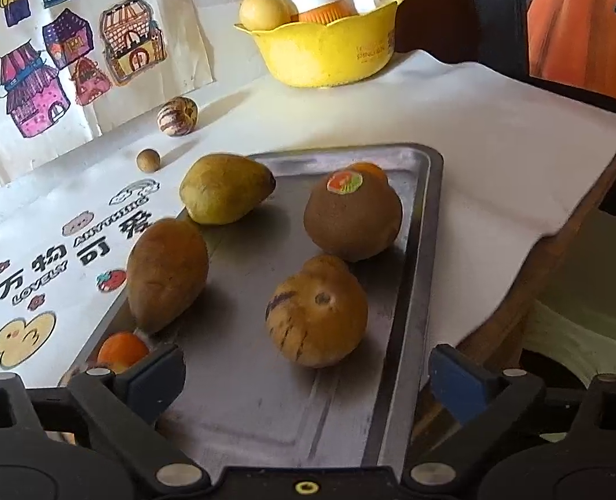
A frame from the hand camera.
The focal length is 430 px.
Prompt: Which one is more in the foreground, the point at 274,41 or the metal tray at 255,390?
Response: the metal tray at 255,390

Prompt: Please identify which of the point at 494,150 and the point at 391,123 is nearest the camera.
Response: the point at 494,150

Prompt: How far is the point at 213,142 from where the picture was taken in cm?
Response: around 46.5 cm

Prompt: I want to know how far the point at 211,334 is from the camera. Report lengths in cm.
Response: around 25.3 cm

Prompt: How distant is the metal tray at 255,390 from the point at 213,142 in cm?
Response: around 32.5 cm

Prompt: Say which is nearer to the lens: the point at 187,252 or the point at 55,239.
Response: the point at 187,252

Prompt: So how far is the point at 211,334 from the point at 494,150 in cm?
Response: around 27.4 cm

